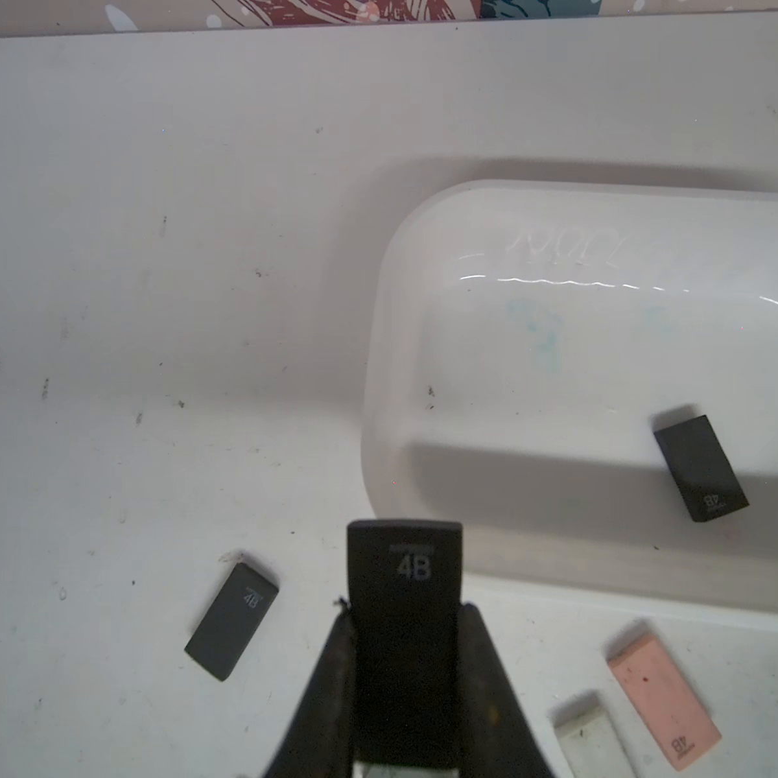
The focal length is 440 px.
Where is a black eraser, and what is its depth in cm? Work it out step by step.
Pixel: (701, 471)
Opposite edges: (675, 480), (726, 457)
Apparent size = sqrt((726 - 675)**2 + (480 - 457)**2) = 56 px
Actual size ~ 2.7 cm
Distance = focal length * actual size / apparent size = 440 * 2.7 / 56 = 21.2 cm
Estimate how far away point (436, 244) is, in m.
0.209
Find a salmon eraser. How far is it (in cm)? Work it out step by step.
Pixel: (645, 671)
Opposite edges: (641, 716), (688, 686)
Apparent size = sqrt((688 - 641)**2 + (716 - 686)**2) = 56 px
Actual size ~ 2.5 cm
Distance = focal length * actual size / apparent size = 440 * 2.5 / 56 = 19.6 cm
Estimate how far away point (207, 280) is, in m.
0.271
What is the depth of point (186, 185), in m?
0.289
